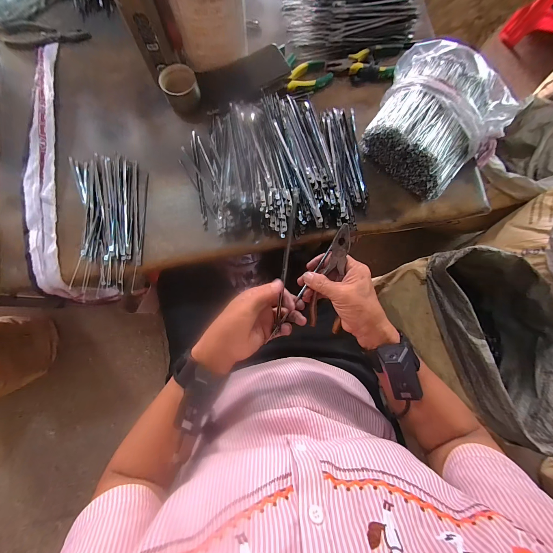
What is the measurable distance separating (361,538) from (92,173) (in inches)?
23.51

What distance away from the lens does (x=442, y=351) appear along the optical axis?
554 mm

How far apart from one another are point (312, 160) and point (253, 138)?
0.349ft

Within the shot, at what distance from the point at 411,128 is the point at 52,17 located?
0.741m

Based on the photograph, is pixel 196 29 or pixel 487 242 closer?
pixel 196 29

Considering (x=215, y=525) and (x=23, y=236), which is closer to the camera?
(x=215, y=525)

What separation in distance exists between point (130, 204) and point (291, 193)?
28.9 centimetres

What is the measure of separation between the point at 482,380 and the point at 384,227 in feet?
1.156

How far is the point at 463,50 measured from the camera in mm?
396

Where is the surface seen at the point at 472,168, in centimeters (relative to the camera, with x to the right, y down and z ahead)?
(38.2, -21.0, 48.0)

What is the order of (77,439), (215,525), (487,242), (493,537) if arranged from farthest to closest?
(77,439) → (487,242) → (215,525) → (493,537)

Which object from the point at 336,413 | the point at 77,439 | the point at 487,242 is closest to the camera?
the point at 336,413

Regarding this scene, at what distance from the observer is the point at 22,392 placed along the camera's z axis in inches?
36.95

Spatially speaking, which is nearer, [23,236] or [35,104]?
[23,236]

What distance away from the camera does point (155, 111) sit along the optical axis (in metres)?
0.478

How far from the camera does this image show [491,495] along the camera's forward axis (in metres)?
0.213

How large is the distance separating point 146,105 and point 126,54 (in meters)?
0.120

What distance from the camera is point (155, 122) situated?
18.64 inches

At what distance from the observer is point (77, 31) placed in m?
0.485

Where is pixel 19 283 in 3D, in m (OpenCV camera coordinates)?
(-0.447, 0.012, 0.429)

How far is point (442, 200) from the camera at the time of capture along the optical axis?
0.465m

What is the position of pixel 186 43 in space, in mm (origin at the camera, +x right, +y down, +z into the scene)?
(-160, -414, 438)

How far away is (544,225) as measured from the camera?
1.972 ft
